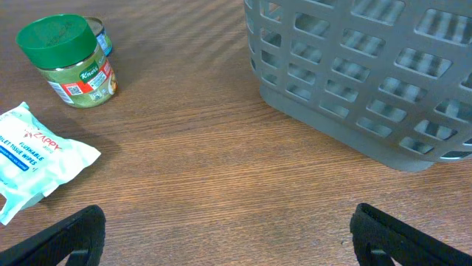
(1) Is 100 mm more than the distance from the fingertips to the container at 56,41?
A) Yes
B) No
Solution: B
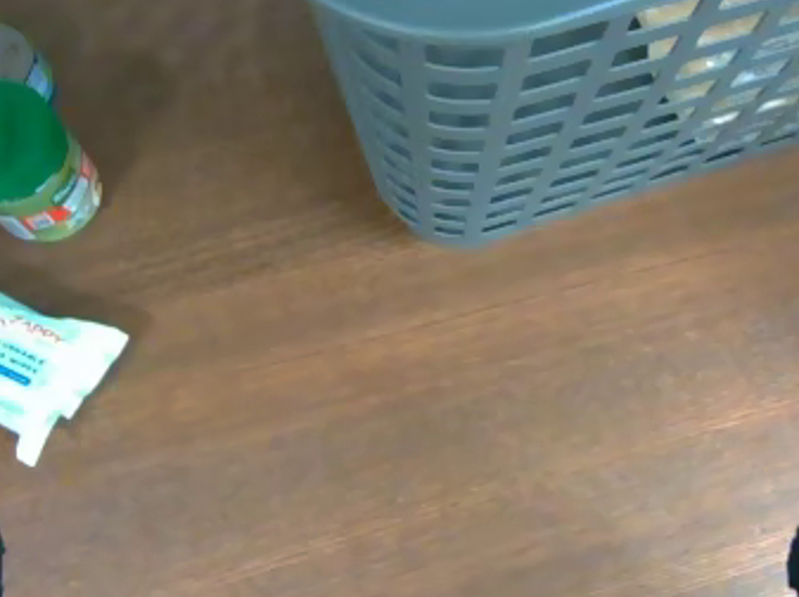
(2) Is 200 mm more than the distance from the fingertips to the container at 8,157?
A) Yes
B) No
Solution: B
